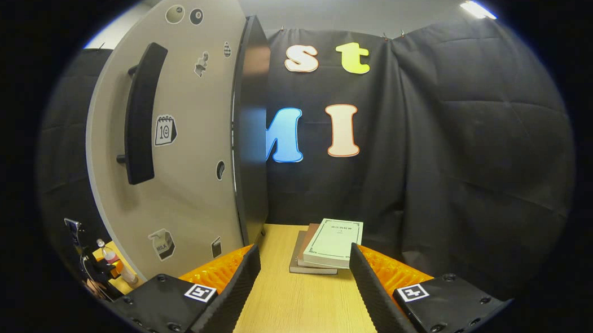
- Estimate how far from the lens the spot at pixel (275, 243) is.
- approximately 665 millimetres
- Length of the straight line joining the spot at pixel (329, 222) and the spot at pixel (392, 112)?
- approximately 630 millimetres
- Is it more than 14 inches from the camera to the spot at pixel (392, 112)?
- yep
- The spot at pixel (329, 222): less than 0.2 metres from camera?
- nope
